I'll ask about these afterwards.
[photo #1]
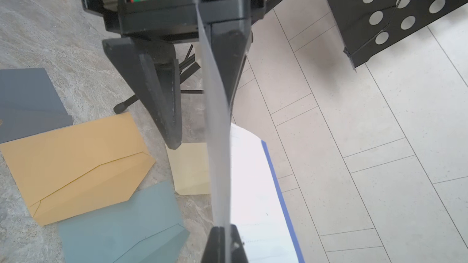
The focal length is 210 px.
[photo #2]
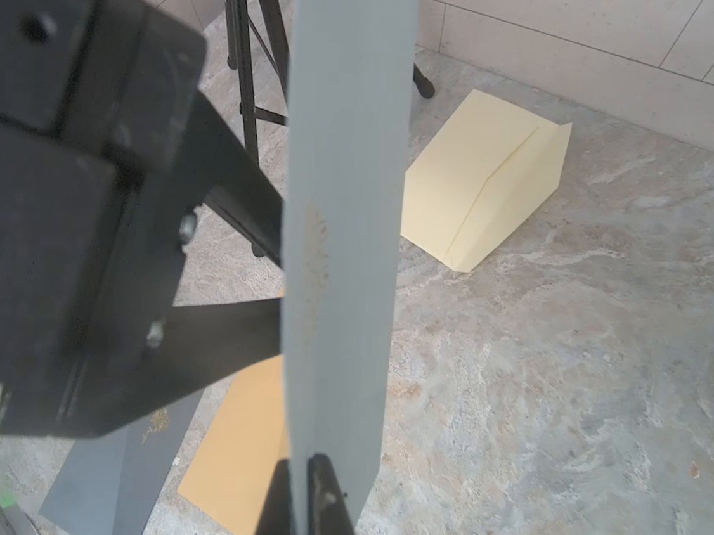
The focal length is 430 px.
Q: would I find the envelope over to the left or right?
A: right
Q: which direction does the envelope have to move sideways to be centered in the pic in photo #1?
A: right
